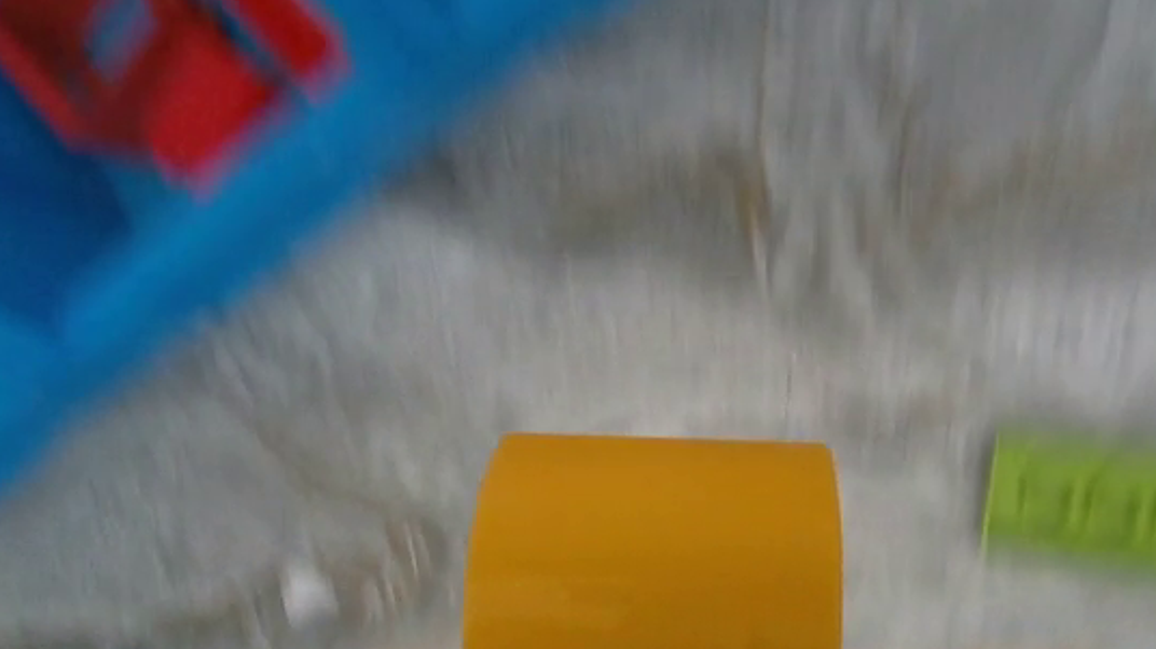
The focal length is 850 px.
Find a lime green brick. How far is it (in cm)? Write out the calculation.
Location: (1133, 505)
Endpoints: (1117, 563), (1134, 446)
Size in the image = √((1134 - 1117)² + (563 - 446)²) = 118 px
Physical size ≈ 3.2 cm
Depth = focal length × physical size / size in the image = 850 × 3.2 / 118 = 23.1 cm
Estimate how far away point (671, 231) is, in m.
0.258
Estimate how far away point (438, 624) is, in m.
0.279
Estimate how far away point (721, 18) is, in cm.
25.4
